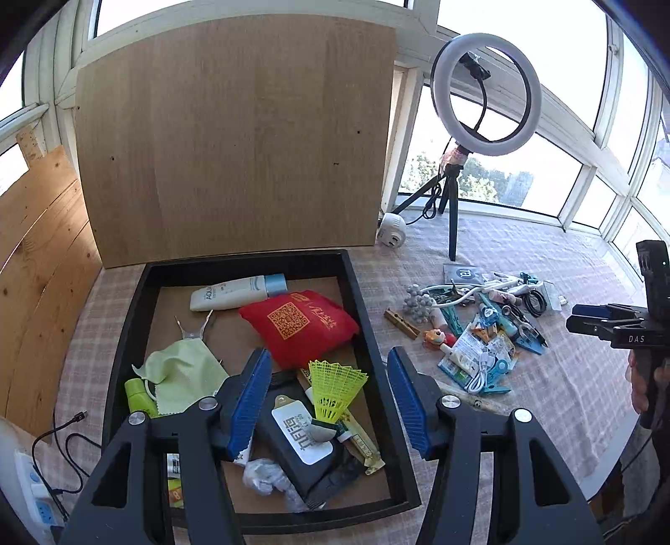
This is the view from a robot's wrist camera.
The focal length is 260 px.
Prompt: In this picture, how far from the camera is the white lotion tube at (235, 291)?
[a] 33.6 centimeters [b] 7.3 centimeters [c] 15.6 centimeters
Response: a

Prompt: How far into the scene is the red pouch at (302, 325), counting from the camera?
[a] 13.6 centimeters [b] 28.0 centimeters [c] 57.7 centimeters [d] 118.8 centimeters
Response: b

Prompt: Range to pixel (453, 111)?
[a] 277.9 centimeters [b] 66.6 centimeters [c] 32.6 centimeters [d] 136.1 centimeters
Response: c

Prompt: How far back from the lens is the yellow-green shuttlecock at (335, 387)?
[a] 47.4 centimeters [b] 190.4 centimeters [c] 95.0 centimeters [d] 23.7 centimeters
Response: d

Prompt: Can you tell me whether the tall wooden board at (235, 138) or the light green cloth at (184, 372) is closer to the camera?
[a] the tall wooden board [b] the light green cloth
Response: b

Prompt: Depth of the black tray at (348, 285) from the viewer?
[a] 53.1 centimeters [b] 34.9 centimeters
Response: b

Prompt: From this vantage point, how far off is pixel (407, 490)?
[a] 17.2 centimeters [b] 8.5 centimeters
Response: a

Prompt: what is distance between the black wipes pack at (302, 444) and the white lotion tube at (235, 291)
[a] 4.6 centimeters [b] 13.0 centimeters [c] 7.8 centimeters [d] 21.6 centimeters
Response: d

